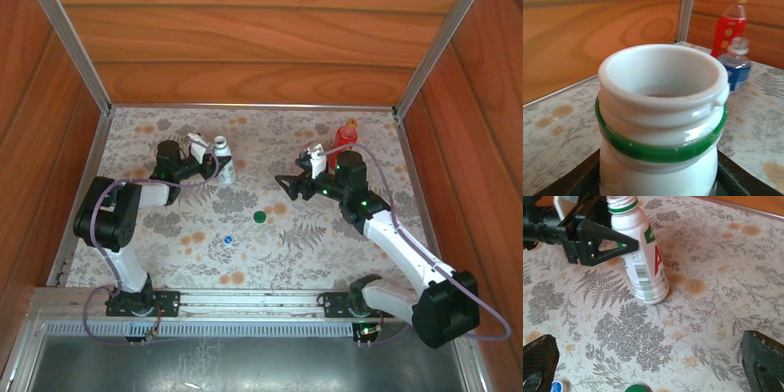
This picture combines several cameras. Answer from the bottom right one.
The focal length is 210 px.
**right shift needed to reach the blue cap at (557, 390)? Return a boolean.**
False

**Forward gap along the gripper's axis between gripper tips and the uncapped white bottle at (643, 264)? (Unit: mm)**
215 millimetres along the approach axis.

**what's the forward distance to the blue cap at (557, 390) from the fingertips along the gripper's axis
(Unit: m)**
The blue cap at (557, 390): 0.125 metres.

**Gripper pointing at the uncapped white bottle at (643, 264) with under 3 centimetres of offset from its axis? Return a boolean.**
False

